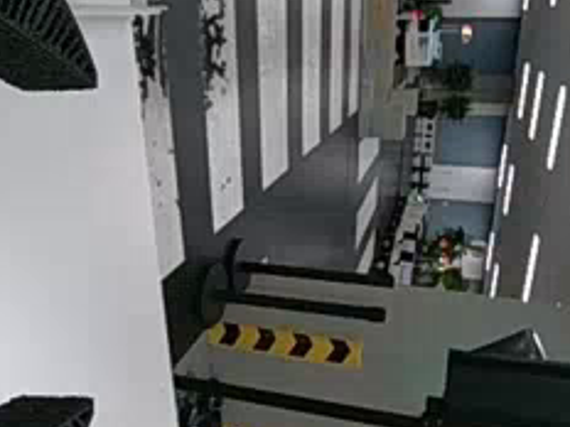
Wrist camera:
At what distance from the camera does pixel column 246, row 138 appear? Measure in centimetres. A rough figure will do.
I'd say 306 centimetres.
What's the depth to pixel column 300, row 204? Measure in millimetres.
4337 millimetres from the camera.
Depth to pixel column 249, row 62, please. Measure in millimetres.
Around 2985 millimetres.
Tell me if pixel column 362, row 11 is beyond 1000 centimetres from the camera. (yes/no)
no
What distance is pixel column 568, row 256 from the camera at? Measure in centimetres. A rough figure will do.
I'd say 642 centimetres.
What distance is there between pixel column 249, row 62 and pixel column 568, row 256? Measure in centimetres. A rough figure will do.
It comes to 521 centimetres.
